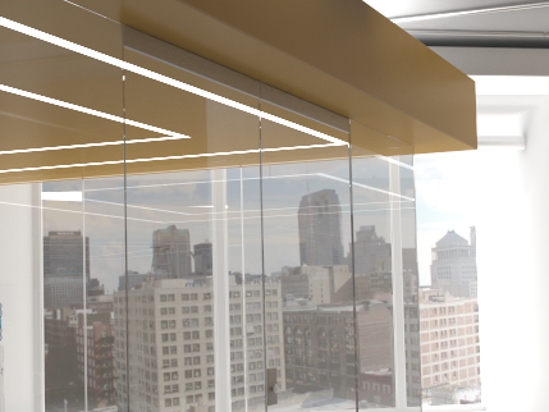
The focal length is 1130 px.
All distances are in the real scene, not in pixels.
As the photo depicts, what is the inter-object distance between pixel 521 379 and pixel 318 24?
10128 millimetres

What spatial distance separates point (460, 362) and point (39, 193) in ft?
45.1

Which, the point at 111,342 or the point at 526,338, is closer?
the point at 111,342

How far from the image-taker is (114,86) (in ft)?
20.3

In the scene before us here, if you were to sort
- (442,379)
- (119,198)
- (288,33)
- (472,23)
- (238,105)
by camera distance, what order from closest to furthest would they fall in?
1. (119,198)
2. (288,33)
3. (238,105)
4. (472,23)
5. (442,379)

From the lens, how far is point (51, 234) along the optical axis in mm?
5606

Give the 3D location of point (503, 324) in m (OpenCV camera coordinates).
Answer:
(3.53, 1.83, 17.25)

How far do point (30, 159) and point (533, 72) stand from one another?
744 cm

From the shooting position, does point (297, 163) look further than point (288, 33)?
Yes

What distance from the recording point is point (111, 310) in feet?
19.8

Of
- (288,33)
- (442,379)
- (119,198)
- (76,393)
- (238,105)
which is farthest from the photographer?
(442,379)

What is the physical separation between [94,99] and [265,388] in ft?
8.46

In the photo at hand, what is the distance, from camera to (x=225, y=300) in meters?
7.23

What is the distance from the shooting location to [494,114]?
16339mm

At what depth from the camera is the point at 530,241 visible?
1591 cm

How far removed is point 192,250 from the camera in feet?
22.6

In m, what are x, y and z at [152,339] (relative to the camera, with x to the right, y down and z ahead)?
(-0.67, 0.74, 6.40)

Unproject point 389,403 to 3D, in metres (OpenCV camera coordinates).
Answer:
(1.01, 1.74, 9.91)

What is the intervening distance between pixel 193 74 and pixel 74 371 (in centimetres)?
215

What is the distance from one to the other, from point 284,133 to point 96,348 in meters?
2.82

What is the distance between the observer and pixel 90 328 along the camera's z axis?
5845mm

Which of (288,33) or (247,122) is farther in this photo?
(247,122)

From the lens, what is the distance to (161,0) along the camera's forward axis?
5.86 meters
